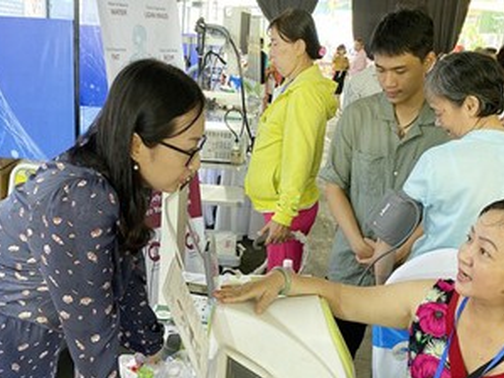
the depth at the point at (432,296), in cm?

206.4 centimetres from the camera.

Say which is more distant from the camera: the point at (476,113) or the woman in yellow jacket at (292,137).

It's the woman in yellow jacket at (292,137).

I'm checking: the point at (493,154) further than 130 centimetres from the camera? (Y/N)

Y.

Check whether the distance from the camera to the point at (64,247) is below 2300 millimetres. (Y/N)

Y.

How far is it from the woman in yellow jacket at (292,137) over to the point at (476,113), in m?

Roughly 1.000 metres in a straight line.

